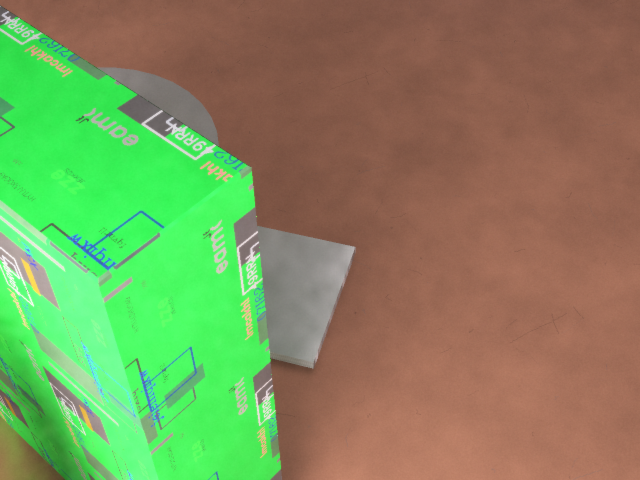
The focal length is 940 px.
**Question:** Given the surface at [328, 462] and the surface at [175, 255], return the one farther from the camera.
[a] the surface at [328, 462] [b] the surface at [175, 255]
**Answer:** [a] the surface at [328, 462]

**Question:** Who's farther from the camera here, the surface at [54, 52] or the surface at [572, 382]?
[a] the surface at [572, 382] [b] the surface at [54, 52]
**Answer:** [a] the surface at [572, 382]

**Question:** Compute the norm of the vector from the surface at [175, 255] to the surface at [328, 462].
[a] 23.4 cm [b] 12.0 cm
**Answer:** [a] 23.4 cm

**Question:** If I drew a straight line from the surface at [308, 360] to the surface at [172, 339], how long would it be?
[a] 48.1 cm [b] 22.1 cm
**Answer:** [b] 22.1 cm

